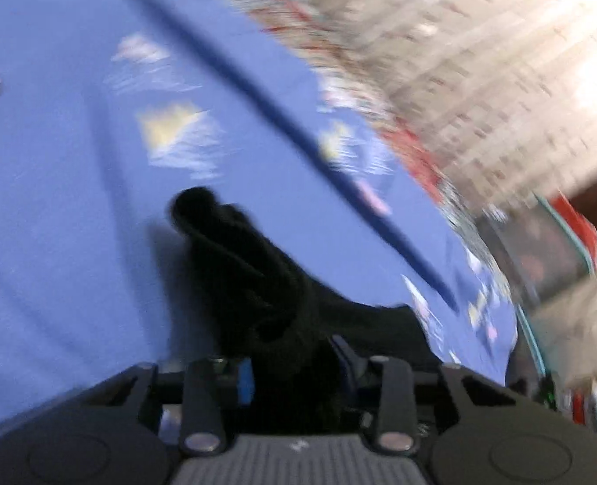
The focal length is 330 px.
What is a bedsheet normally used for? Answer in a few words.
Covering a mattress.

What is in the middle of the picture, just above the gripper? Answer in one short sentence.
It is a crumpled piece of black cloth.

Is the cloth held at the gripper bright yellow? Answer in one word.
No

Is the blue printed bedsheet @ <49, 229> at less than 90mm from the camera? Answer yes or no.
no

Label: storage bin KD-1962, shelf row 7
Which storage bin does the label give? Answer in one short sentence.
The label gives storage bin KD-1962.

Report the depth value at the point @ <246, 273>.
176mm

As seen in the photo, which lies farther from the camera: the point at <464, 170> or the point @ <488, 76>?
the point at <464, 170>

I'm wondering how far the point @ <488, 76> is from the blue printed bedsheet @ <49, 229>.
1553mm

